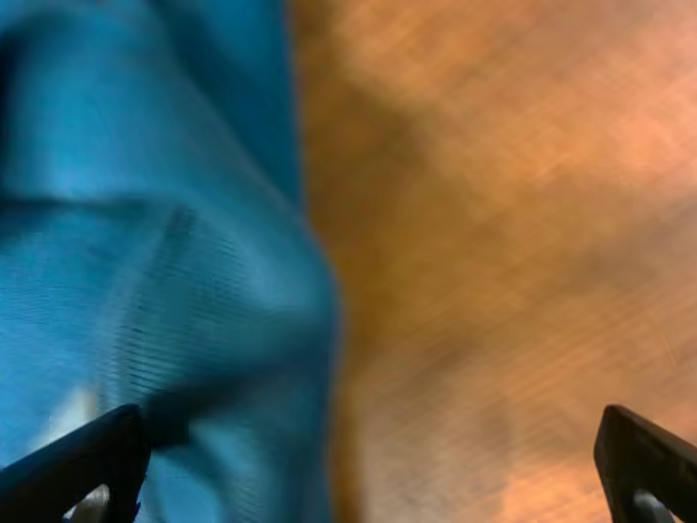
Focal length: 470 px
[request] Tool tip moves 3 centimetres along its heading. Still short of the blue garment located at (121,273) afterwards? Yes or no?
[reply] No.
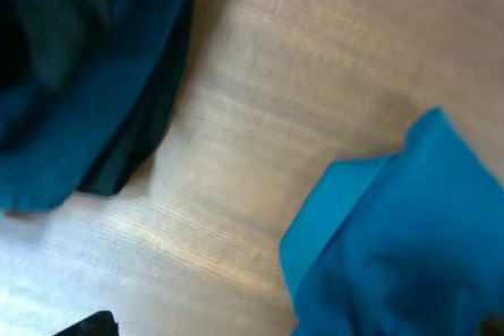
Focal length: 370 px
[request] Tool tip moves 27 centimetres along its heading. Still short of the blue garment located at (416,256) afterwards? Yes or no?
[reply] No.
